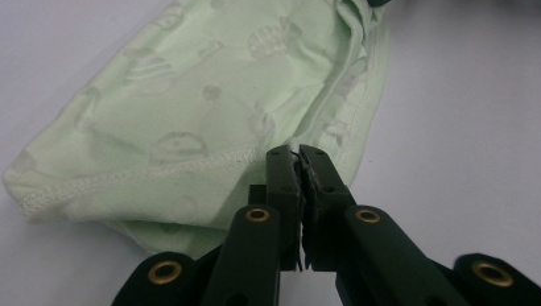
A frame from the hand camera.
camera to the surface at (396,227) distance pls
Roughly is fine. 6 cm.
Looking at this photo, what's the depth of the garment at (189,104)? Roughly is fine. 11 cm.
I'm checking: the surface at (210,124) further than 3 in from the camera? Yes.
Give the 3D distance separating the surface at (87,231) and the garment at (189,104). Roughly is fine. 6 cm.
